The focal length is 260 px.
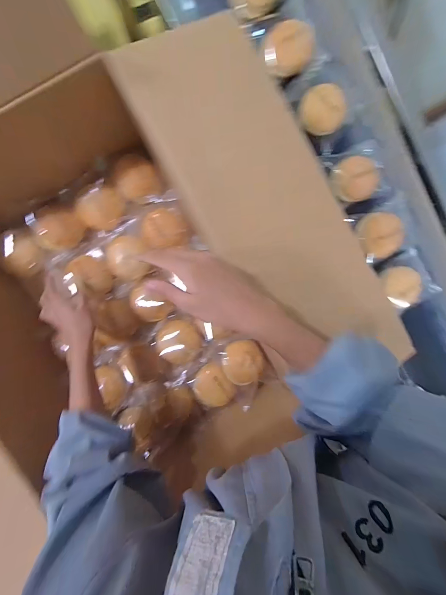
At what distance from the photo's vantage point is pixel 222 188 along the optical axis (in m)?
0.371

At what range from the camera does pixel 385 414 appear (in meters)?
0.271

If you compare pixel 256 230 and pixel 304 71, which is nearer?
pixel 256 230

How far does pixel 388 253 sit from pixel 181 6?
728mm

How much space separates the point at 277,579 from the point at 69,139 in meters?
0.745

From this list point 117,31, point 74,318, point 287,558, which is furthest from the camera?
point 117,31

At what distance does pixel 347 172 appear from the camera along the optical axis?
0.568 m

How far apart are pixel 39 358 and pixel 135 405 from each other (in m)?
0.352

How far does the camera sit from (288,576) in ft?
0.390

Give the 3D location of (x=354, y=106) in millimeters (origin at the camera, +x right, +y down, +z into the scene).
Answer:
(296, -429, 589)

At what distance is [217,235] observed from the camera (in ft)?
1.268

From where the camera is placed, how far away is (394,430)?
26.0 cm

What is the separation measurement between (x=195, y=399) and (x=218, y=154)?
1.646 feet

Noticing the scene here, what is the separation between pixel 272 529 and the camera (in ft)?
0.430

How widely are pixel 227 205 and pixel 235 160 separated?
2.31 inches

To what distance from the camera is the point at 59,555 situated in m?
0.269

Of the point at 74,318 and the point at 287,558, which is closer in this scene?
the point at 287,558

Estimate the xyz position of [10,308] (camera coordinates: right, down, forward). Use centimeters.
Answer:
(-53.5, 2.8, 66.1)

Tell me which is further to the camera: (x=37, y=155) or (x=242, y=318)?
(x=37, y=155)

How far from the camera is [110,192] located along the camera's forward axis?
0.555m

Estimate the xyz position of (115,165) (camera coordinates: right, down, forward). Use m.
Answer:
(-0.230, -0.282, 0.562)

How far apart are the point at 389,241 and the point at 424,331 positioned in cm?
24.8

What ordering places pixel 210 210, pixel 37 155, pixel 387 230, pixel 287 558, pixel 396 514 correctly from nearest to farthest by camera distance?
pixel 287 558, pixel 396 514, pixel 210 210, pixel 37 155, pixel 387 230
